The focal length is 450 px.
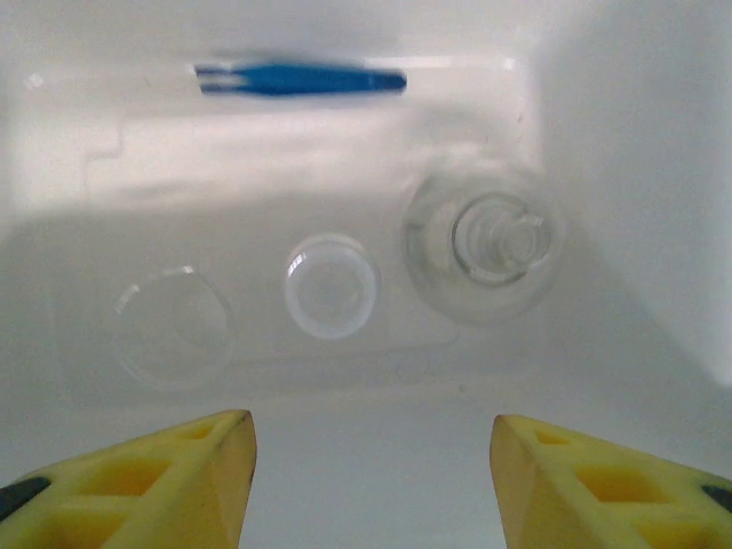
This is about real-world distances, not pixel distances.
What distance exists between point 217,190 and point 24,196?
99 millimetres

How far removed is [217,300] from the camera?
0.797ft

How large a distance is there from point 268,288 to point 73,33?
0.155m

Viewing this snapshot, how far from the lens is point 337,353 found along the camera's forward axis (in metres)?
0.252

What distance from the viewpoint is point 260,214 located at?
24.1 cm

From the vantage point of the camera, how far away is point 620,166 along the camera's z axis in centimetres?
19.0

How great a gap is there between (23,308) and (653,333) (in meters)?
0.304

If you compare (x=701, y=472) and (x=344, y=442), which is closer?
(x=701, y=472)

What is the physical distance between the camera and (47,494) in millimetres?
60

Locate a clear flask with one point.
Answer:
[486, 245]

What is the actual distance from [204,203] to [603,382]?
21.9 cm

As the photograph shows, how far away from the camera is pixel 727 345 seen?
14.9 centimetres

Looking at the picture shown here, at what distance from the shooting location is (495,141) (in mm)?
250

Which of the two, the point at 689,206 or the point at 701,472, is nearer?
the point at 701,472

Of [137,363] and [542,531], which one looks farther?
[137,363]

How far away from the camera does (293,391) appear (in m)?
0.251

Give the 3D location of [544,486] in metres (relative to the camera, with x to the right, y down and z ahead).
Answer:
(0.027, 0.032, 0.066)

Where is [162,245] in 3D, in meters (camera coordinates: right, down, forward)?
(-0.109, -0.015, 0.238)
